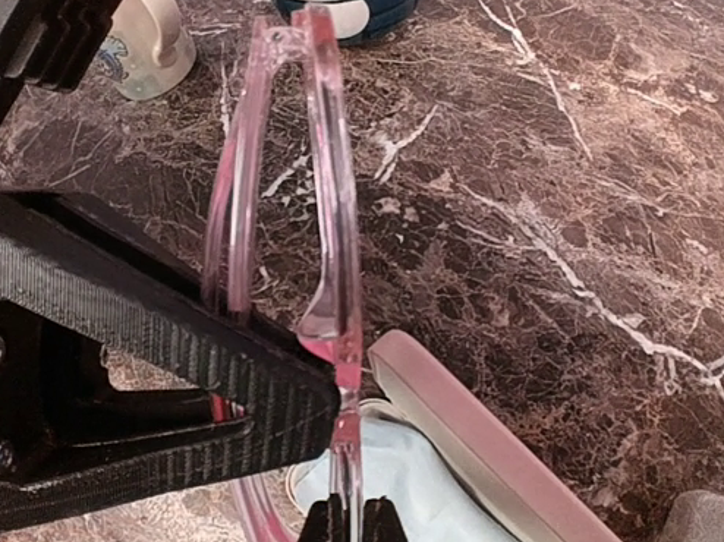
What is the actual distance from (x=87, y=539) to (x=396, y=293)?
0.778 ft

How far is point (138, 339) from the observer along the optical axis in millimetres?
76

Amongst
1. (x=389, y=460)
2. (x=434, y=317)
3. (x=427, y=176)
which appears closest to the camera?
(x=389, y=460)

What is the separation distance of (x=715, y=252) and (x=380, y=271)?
0.21 m

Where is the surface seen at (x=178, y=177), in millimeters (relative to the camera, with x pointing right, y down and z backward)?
(-127, -64, -329)

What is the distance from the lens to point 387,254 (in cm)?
28.4

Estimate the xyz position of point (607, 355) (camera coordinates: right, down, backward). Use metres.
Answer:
(0.131, 0.045, -0.244)

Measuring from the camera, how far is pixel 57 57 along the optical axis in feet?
0.28

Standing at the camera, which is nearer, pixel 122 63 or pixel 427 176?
pixel 427 176

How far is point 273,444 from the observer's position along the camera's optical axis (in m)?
0.09

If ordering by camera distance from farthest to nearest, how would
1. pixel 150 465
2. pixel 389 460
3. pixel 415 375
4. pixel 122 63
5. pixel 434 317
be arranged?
pixel 122 63 > pixel 434 317 > pixel 389 460 > pixel 415 375 > pixel 150 465

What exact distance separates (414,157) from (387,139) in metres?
0.02

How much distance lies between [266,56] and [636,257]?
25.4 centimetres

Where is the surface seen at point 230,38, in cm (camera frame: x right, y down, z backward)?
(-10.9, -19.4, -38.0)

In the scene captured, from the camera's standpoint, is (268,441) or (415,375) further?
(415,375)

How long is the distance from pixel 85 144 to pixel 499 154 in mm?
319

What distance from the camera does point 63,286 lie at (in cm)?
7.0

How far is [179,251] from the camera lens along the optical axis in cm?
30.5

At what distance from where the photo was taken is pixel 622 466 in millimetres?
220

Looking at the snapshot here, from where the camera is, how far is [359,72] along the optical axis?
0.34 m

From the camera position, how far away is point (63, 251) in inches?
2.89

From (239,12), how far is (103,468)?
16.38 inches

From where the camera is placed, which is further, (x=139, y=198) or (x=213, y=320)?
(x=139, y=198)
